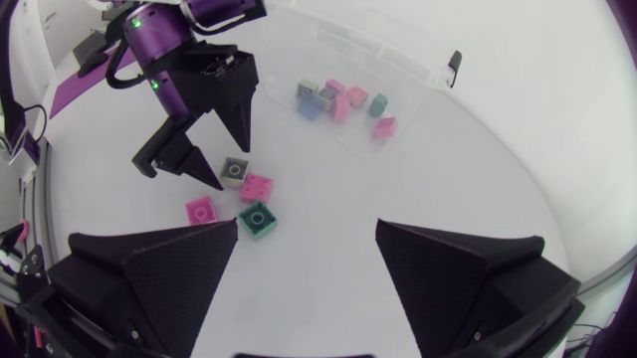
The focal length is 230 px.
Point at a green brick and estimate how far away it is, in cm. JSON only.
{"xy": [257, 219], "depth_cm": 24.1}
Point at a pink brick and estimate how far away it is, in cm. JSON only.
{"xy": [257, 185], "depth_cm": 26.1}
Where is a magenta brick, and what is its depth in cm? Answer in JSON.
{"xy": [385, 125], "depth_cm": 27.4}
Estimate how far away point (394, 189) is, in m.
0.308
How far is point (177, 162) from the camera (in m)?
0.173
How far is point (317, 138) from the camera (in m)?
0.343
